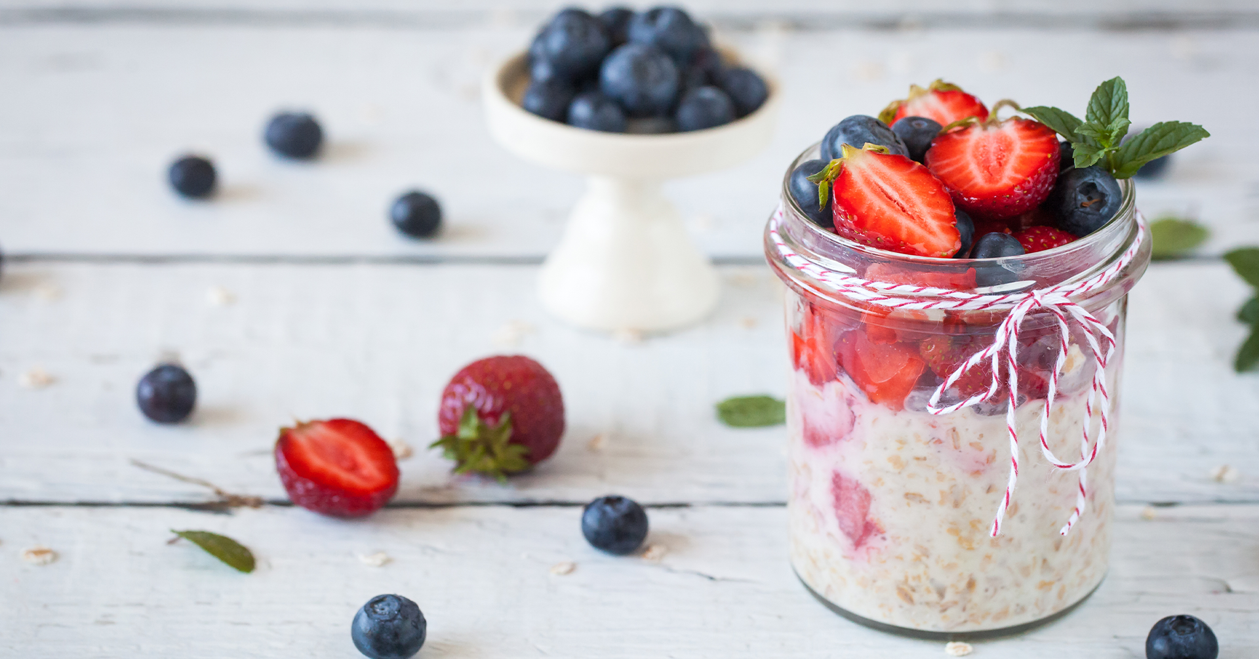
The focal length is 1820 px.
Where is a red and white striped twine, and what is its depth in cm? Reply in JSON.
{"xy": [1004, 347], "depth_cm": 38.5}
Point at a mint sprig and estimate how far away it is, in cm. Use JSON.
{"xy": [1113, 130], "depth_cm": 39.1}
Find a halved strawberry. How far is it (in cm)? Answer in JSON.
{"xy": [996, 166], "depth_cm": 38.6}
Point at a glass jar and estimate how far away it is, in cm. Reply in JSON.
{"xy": [947, 466], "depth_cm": 40.0}
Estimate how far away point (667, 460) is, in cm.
50.7
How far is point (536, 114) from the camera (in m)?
0.557
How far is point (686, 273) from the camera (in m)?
0.584
